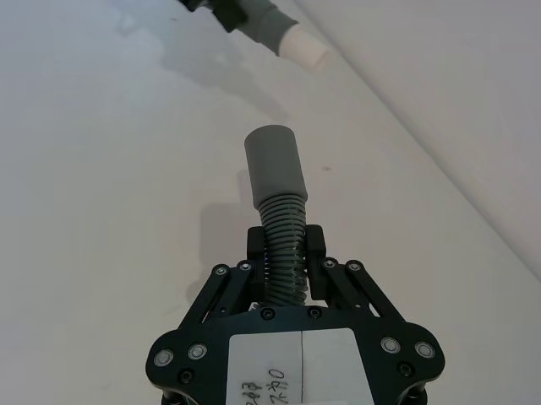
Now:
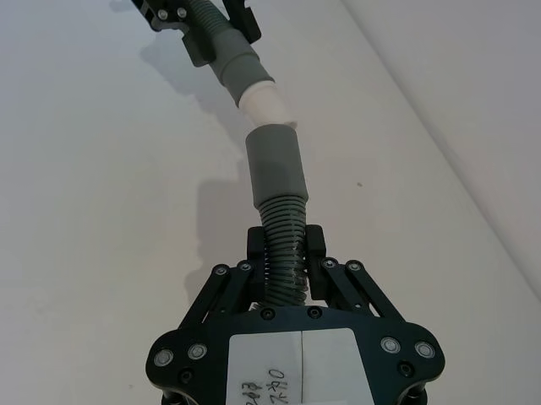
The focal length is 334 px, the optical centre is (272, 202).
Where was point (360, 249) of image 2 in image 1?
hidden
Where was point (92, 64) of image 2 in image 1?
[15, 104]
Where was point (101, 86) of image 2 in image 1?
[26, 123]
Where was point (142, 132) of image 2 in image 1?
[75, 160]
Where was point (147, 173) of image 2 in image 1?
[86, 199]
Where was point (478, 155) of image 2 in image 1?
[420, 123]
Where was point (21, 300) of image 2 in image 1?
out of view
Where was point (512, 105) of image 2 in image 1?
[437, 68]
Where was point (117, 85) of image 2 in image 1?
[43, 120]
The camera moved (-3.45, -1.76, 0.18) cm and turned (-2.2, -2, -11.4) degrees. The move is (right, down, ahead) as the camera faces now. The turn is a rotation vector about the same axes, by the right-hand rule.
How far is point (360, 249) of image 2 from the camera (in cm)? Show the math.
In image 1: hidden, so can't triangulate
Estimated depth ≈ 31.0 cm
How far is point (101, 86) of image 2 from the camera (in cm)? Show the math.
In image 1: (26, 123)
Lens distortion: small
With the camera's turn undone = (26, 123) rotated by (2.2, 2, 11.4) degrees = (62, 66)
Disparity in x = 62 - 101 = -39 px
Pixels from centre = 62 - 272 = -210 px
Depth = (focal length · move right - pixels from centre · move ahead) / disparity = (334 · (-3.45) - (-210) · 0.18) / (-39) = (-1152.3 - (-37.8)) / (-39) = -1114.5 / (-39) = 28.6 cm
